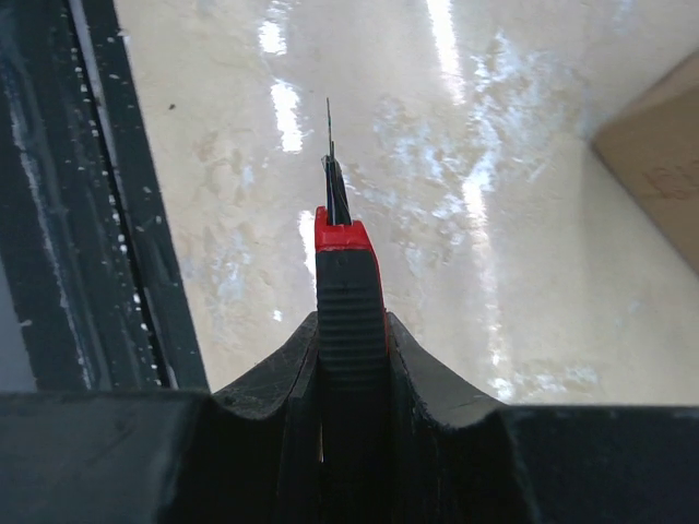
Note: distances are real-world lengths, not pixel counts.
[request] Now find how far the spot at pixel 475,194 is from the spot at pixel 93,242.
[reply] 301 mm
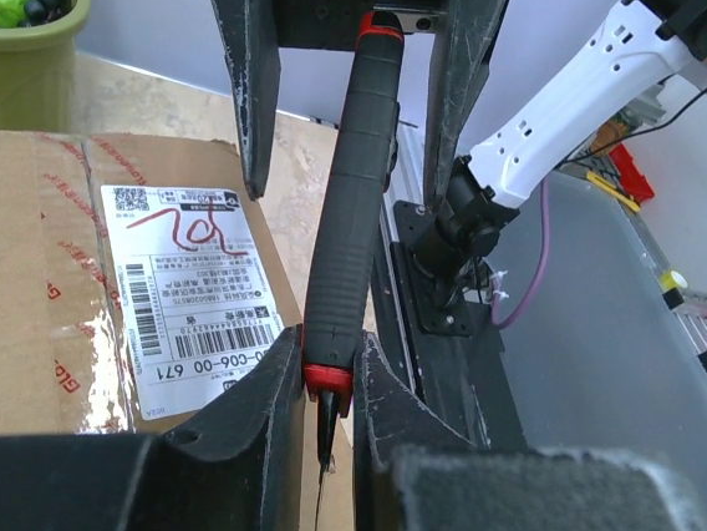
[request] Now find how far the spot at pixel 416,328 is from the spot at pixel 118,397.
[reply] 382 mm
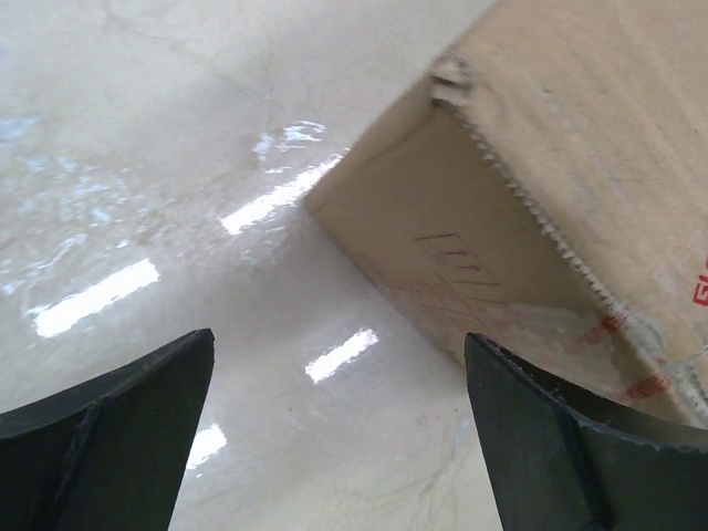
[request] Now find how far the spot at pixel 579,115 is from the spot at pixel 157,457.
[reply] 127 mm
